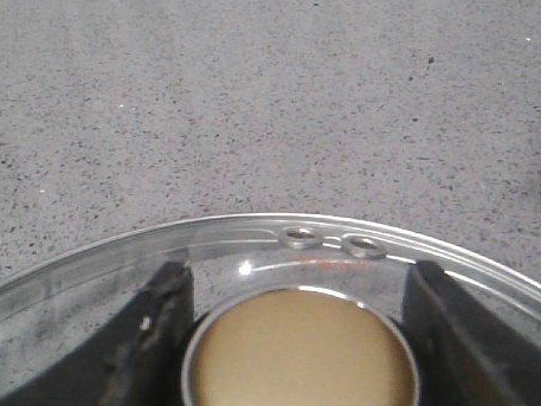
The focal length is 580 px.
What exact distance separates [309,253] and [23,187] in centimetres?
14.2

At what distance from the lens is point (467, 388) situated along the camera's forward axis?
3.35 inches

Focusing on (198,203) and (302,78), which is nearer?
(198,203)

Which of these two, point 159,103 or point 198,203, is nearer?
point 198,203

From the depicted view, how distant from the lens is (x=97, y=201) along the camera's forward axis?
10.62 inches

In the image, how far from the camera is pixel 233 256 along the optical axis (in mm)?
240

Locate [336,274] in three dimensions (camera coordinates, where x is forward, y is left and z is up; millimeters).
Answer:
(230, -26, -28)

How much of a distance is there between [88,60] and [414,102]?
0.680 ft

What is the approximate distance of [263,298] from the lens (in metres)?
0.114

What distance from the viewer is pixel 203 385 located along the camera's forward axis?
9.8 centimetres

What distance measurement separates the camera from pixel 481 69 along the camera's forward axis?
0.333 meters

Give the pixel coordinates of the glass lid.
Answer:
[275,243]

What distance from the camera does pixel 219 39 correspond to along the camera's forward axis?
38.5 cm

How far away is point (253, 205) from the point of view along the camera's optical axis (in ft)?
0.851

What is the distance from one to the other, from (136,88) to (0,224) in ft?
0.388

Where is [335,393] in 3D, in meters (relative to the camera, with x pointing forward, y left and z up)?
(0.099, -0.011, -0.031)

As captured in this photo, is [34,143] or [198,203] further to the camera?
[34,143]

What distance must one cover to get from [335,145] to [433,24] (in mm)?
152
